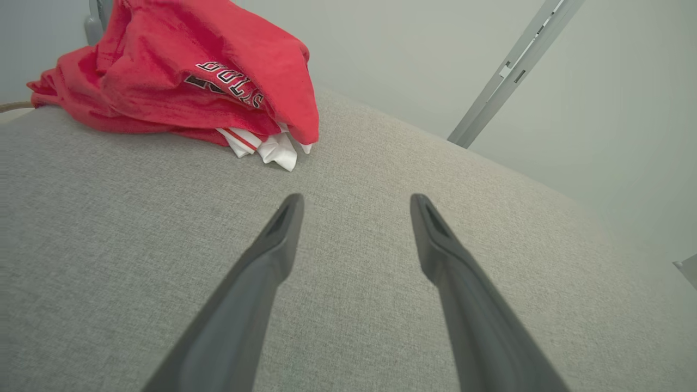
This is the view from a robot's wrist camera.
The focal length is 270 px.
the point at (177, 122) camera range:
22.1 cm
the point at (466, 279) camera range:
6.9 cm
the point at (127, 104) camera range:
19.3 cm
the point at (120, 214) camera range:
18.5 cm
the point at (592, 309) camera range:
28.6 cm
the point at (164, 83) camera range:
19.6 cm
